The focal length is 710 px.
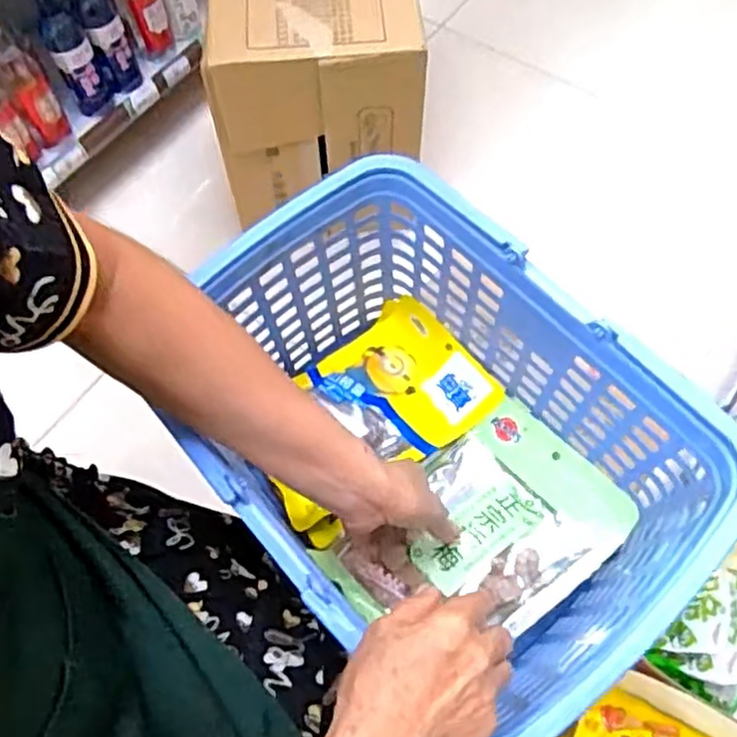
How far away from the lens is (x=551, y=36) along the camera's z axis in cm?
180.9

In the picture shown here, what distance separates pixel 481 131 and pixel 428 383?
1.319 meters

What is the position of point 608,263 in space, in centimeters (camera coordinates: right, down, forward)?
(63.1, -27.7, 187.7)

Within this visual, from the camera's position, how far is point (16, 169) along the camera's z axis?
0.295m

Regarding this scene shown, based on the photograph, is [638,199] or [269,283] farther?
[638,199]

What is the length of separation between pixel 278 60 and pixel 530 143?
1.012m

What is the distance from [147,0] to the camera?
1265 millimetres

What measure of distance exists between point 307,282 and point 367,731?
38.7 cm

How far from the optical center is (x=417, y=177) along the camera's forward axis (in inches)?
22.59

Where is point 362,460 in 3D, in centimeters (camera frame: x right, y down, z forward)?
(-0.4, 6.3, 48.7)

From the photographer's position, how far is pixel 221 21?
1049 millimetres

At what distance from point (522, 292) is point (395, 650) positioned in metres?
0.288

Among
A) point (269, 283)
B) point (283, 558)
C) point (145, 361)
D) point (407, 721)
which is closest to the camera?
point (407, 721)

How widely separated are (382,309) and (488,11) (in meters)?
1.351

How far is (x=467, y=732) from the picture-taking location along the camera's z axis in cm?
38.5

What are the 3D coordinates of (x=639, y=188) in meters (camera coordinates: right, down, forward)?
(0.705, -0.467, 1.849)

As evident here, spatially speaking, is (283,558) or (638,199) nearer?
(283,558)

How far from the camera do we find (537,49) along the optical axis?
1.791 metres

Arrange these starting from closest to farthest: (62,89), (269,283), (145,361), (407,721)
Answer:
(407,721) → (145,361) → (269,283) → (62,89)

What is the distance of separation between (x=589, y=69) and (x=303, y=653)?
176.3 cm

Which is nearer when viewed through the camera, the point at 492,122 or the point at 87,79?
the point at 87,79

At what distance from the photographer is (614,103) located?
72.05 inches

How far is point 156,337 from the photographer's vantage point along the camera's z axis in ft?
1.322
